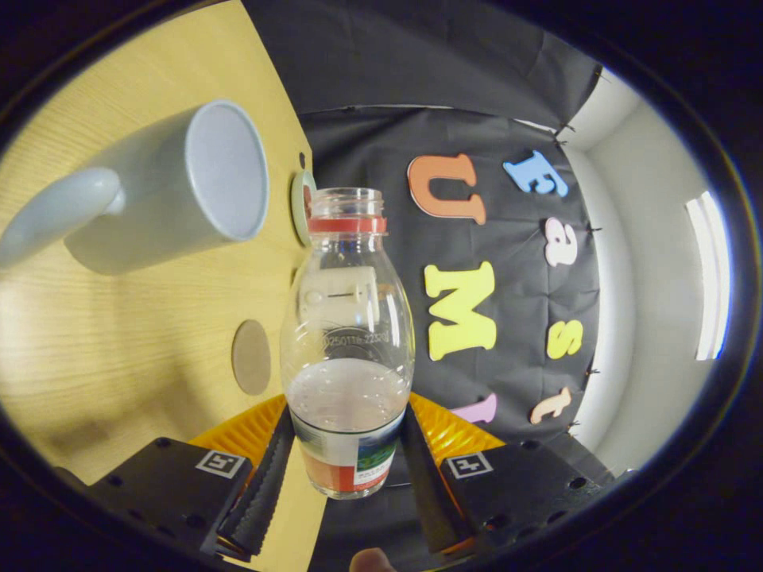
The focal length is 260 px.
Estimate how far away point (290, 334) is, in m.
0.103
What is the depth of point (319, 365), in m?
0.098
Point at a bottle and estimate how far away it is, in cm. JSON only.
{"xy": [348, 328], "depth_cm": 9.6}
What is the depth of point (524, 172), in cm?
86.7
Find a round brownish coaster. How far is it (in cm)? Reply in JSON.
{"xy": [253, 358], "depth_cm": 29.8}
